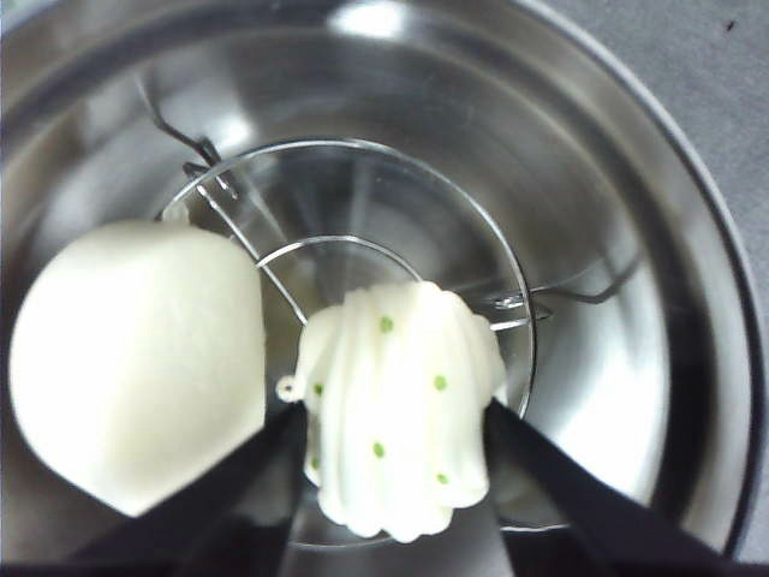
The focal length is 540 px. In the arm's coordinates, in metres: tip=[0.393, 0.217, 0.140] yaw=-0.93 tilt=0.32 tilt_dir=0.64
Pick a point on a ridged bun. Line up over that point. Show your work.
Ridged bun: at (404, 409)
Going straight down, the gripper lands at: (398, 417)
Gap right in the picture ≈ 0.001 m
Gap up in the picture ≈ 0.005 m
Picture right, in the arm's axes = (cos(yaw), sin(yaw)) = (cos(-0.93), sin(-0.93)) = (0.598, -0.802)
Picture up, in the arm's axes = (-sin(yaw), cos(yaw)) = (0.802, 0.598)
Move = gap right * picture right + gap up * picture up = 0.001 * (0.598, -0.802) + 0.005 * (0.802, 0.598) = (0.005, 0.002) m
New position = tip + move = (0.393, 0.217) + (0.005, 0.002) = (0.398, 0.219) m
Length of the move = sqrt(0.005^2 + 0.002^2) = 0.005 m
Lined up already (within 0.02 m)? 0.005 < 0.02, so yes
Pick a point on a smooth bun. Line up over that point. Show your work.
Smooth bun: at (133, 361)
Going straight down, the gripper lands at: (398, 417)
Gap right in the picture ≈ -0.052 m
Gap up in the picture ≈ 0.015 m
Picture right, in the arm's axes = (cos(yaw), sin(yaw)) = (cos(-0.93), sin(-0.93)) = (0.598, -0.802)
Picture up, in the arm's axes = (-sin(yaw), cos(yaw)) = (0.802, 0.598)
Move = gap right * picture right + gap up * picture up = -0.052 * (0.598, -0.802) + 0.015 * (0.802, 0.598) = (-0.019, 0.051) m
New position = tip + move = (0.393, 0.217) + (-0.019, 0.051) = (0.374, 0.268) m
Length of the move = sqrt((-0.019)^2 + 0.051^2) = 0.054 m
Lined up already (within 0.02 m)? 0.054 >= 0.02, so no
